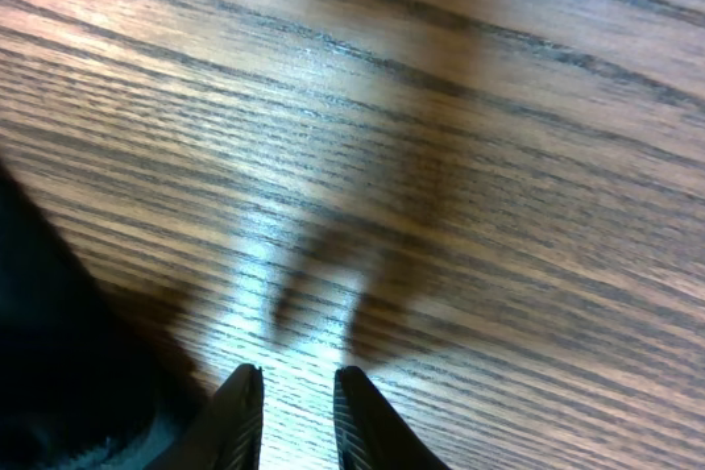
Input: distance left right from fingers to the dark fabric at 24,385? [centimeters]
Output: Should be 7.1 centimeters left.
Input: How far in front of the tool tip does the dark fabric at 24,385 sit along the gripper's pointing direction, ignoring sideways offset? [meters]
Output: Something like 0.011 meters.
